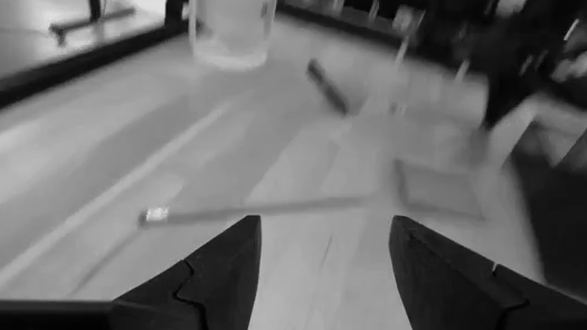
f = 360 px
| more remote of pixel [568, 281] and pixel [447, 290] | pixel [568, 281] |
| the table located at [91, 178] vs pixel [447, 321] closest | pixel [447, 321] |
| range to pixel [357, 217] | 12 inches |
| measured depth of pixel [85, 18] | 105 inches |
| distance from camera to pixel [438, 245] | 3 inches |
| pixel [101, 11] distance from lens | 108 inches |
